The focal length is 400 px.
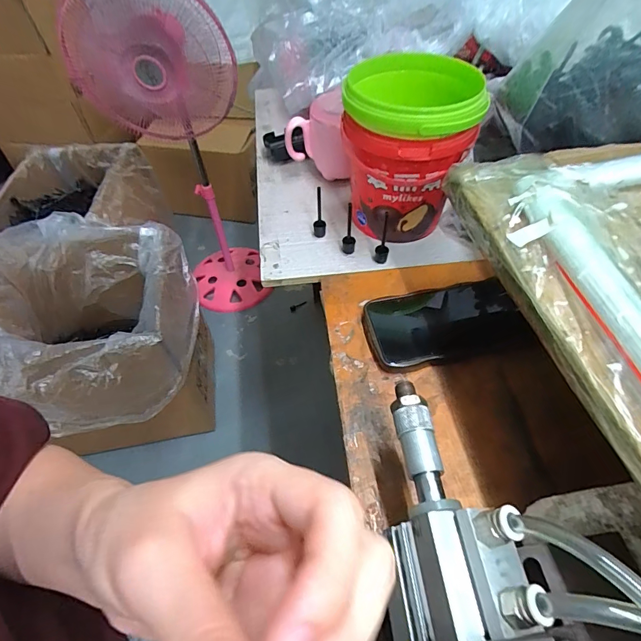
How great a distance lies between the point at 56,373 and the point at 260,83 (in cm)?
62.5

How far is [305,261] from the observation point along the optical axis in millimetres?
444

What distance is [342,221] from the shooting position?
0.49 meters

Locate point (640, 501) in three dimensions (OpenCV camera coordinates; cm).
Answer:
(18.7, 10.6, 23.1)

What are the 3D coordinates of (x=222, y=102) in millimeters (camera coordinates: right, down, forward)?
(-213, -471, 856)

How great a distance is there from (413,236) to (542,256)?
22.6cm

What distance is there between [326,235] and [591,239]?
11.26 inches

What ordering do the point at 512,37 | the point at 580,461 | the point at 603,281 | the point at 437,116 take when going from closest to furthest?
the point at 603,281 → the point at 580,461 → the point at 437,116 → the point at 512,37

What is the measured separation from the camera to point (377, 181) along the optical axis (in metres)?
0.40

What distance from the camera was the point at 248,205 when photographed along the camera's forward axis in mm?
1485

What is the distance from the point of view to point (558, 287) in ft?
0.74

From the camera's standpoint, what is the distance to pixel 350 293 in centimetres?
41.1

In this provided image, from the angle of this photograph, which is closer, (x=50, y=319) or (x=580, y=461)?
(x=580, y=461)

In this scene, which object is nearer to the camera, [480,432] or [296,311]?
[480,432]

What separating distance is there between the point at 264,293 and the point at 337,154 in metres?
0.88

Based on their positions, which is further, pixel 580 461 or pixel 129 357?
pixel 129 357

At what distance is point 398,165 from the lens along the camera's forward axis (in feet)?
1.22

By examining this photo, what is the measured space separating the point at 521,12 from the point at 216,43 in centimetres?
69.0

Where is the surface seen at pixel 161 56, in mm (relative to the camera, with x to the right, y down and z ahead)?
(-319, -529, 792)

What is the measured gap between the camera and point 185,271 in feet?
2.88

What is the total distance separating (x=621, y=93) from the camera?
1.065ft

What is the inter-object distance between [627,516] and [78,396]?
0.77 metres

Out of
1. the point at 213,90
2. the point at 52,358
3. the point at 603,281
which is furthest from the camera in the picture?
the point at 213,90
